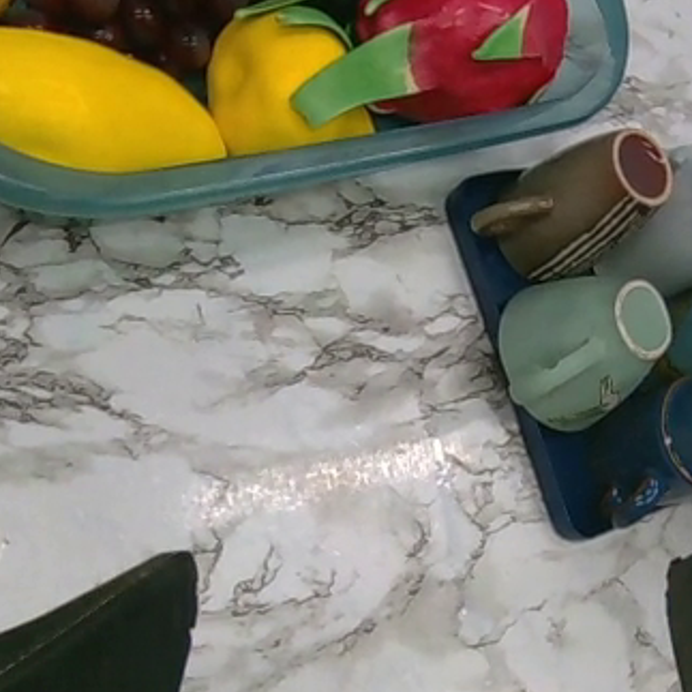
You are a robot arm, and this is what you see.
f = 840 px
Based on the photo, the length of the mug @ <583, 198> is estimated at 9.6 cm.
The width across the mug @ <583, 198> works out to 5.7 cm.
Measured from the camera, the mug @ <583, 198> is 42.4 cm away.
